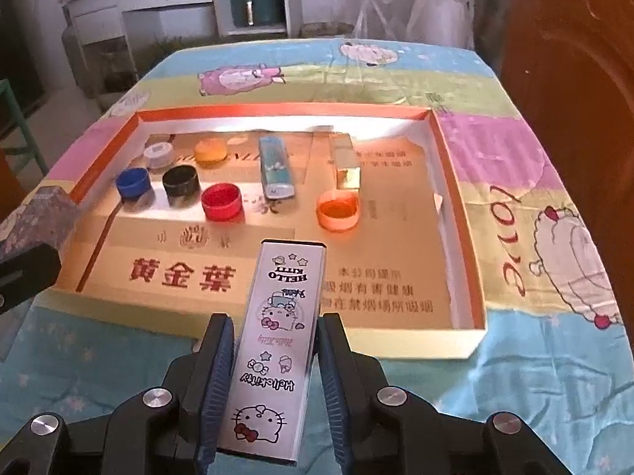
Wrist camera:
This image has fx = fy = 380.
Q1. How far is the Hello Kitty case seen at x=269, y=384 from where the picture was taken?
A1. Approximately 10.7 centimeters.

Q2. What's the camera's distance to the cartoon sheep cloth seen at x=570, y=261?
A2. Around 22.0 centimeters.

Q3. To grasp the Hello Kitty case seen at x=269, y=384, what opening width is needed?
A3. Close to 2.3 centimeters.

